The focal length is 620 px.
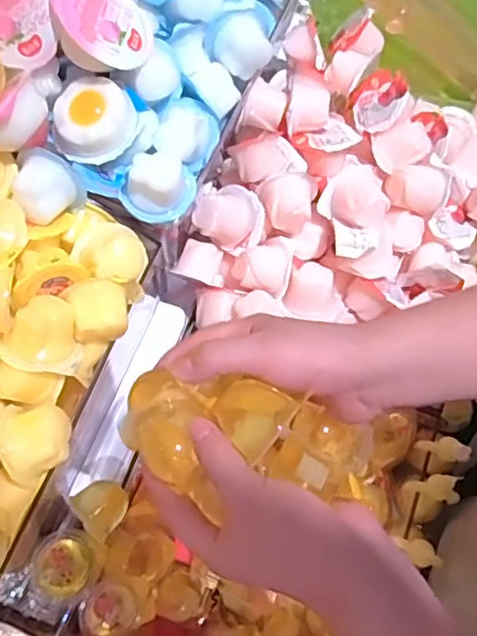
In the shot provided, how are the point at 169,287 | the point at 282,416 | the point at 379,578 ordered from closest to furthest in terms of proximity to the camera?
the point at 379,578
the point at 282,416
the point at 169,287

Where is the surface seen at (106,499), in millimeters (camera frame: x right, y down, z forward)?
(-112, 152, 538)

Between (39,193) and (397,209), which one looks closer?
(39,193)

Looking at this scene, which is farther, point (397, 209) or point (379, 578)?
point (397, 209)

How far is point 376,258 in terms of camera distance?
56.4 centimetres

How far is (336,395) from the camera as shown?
393 mm

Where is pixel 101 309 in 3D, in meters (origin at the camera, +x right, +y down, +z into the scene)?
(-0.100, -0.007, 0.453)

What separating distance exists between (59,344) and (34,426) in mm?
59

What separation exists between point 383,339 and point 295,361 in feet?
0.178

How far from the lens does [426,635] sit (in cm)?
33.5

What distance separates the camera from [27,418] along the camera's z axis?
17.19 inches

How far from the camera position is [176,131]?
0.480 m

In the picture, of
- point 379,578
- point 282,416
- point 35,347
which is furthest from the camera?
point 35,347

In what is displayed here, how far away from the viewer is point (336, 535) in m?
0.349

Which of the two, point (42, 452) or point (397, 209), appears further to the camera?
point (397, 209)

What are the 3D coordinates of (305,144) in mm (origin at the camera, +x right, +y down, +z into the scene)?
(62, -162, 574)

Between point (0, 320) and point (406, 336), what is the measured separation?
0.271 m

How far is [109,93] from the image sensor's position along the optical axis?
45.4cm

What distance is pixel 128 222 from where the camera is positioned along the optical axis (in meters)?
0.495

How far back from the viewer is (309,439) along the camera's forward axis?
1.406 ft

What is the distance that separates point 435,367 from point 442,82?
0.467m

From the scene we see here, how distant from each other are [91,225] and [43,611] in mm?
341

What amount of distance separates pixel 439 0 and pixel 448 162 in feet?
0.719
